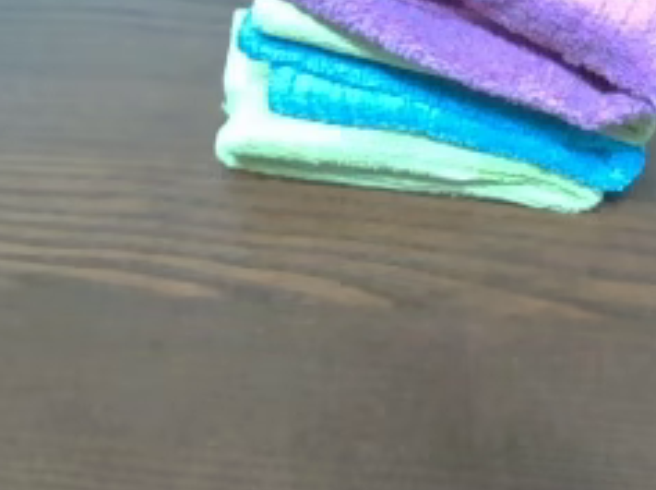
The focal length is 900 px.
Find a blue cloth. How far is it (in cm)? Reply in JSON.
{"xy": [339, 89], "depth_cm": 33.5}
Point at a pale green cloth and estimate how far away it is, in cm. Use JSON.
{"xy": [278, 145], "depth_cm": 34.8}
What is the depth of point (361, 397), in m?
0.292
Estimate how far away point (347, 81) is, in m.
0.334
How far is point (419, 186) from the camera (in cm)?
36.3
